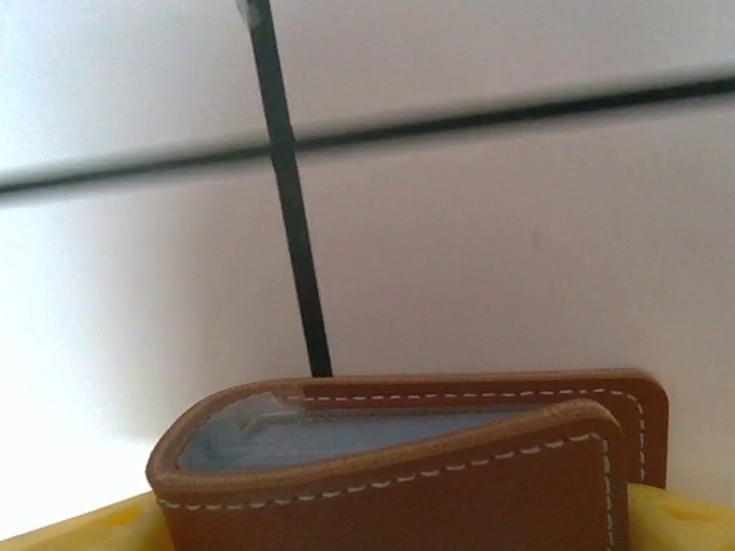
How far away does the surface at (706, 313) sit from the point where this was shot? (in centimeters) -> Roughly 8.3 centimeters
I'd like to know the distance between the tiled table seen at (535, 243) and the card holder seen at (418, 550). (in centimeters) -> Roughly 4.7 centimeters
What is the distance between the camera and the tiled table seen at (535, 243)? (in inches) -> Roughly 3.4 inches
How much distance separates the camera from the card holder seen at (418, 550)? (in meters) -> Roughly 0.076 meters
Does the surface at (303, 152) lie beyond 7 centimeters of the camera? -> Yes
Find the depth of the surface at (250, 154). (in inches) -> Roughly 3.7 inches
